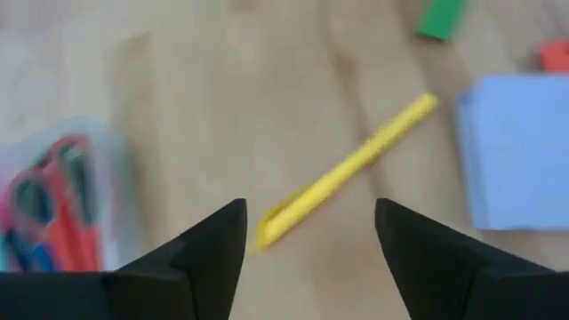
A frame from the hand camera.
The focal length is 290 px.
### Where along the depth axis is the thin yellow pencil near 346,169, counting from the camera? I need it in inches. Digits only.
6.8

### Give me the depth of the spot at pixel 384,285. I need it in inches. Digits only.
6.3

### What's the straight distance from the spot at pixel 504,67 over to the thin yellow pencil near 346,169? I need it in inches. Digits only.
4.2

### Depth check: is the spot at pixel 275,126 in front of the spot at pixel 364,294 from the camera's point of view? Reply YES or NO.
NO

### Camera distance of the spot at pixel 40,54? I need it in inches. Digits only.
11.0

